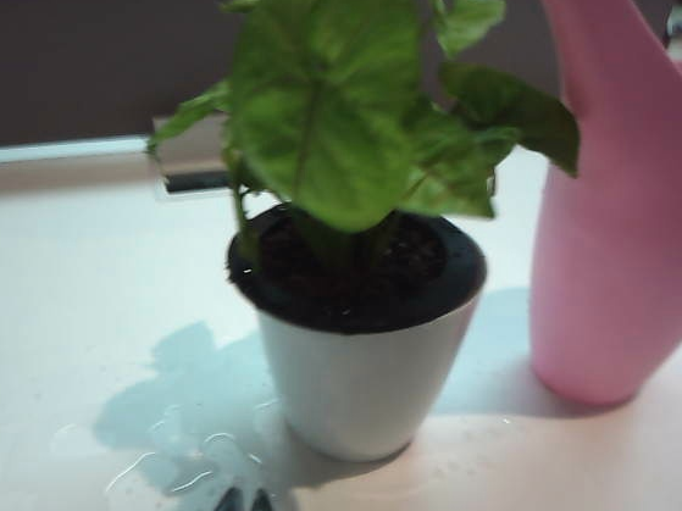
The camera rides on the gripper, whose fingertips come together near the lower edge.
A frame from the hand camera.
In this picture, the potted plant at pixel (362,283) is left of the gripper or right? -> Right.
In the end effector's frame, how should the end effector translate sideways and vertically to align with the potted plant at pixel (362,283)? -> Right by 0.040 metres and down by 0.060 metres.
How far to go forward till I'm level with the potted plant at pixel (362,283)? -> 0.193 metres.
